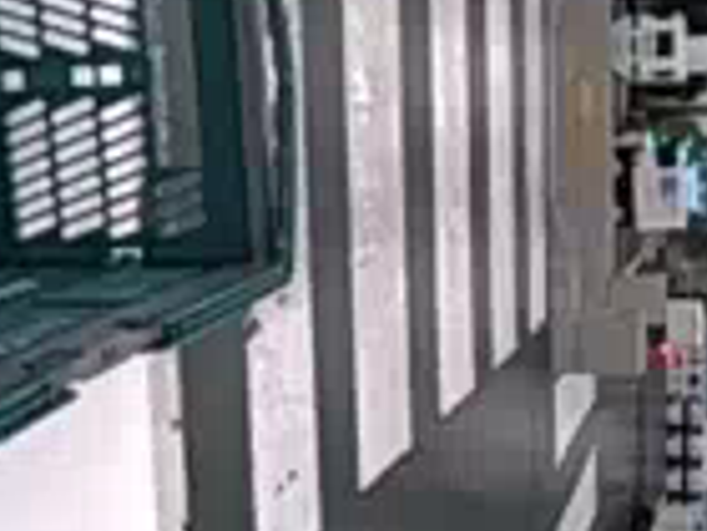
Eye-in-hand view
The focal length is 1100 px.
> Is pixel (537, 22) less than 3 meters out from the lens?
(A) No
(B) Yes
A
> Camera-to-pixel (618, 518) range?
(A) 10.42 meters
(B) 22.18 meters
A
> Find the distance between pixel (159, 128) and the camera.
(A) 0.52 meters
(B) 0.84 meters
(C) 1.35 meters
A
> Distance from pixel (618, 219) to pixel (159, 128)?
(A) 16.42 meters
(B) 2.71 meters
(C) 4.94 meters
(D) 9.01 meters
D
